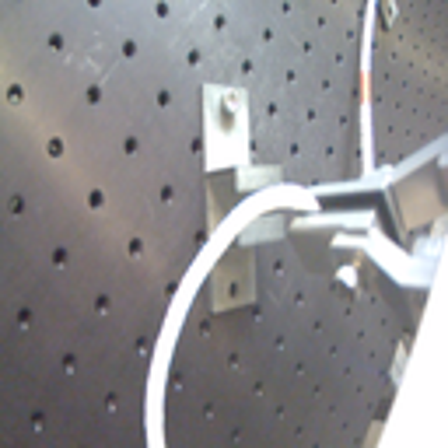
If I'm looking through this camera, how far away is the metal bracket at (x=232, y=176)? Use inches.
6.4 inches
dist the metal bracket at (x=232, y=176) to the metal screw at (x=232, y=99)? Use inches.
1.5 inches
